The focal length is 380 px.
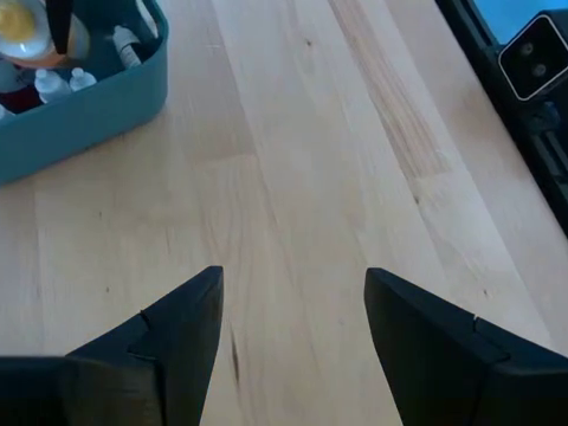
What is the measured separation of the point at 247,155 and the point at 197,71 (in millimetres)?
78

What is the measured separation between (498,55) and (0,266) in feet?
1.218

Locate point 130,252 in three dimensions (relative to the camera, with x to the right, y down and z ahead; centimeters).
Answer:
(-9.1, 2.3, 22.0)

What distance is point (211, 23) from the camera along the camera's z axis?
29.4cm

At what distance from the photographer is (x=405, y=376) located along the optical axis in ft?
0.275

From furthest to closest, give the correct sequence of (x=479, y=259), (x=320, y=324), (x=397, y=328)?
(x=479, y=259) > (x=320, y=324) > (x=397, y=328)

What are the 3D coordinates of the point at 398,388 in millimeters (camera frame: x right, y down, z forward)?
(26, 40, 87)

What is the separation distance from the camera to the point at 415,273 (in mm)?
241

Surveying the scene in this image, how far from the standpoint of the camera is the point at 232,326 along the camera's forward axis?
0.214m

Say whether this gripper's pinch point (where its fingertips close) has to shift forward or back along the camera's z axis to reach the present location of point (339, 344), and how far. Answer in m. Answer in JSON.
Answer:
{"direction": "forward", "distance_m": 0.109}

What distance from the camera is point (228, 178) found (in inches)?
9.74

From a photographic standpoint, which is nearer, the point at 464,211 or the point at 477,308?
the point at 477,308

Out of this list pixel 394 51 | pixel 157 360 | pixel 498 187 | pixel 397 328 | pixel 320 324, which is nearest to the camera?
pixel 157 360

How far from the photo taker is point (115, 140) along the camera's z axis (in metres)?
0.246

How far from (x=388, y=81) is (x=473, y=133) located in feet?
0.239

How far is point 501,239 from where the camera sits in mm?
259

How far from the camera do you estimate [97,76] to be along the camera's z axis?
25.9 centimetres

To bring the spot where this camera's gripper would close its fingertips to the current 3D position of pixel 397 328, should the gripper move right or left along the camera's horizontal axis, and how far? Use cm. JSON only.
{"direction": "right", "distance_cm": 2.3}

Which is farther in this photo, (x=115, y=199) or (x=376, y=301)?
(x=115, y=199)

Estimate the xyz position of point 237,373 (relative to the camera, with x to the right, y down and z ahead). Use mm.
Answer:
(-26, 87, 205)

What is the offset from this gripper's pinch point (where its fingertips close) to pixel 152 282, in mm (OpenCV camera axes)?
(-79, 20, 106)

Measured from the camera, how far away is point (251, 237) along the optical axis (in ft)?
0.770

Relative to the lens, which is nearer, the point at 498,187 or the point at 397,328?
the point at 397,328

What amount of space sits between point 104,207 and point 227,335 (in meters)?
0.108

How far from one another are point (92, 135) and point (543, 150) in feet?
1.008

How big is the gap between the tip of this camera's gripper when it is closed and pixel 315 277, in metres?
0.123

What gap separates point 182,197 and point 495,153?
222 millimetres
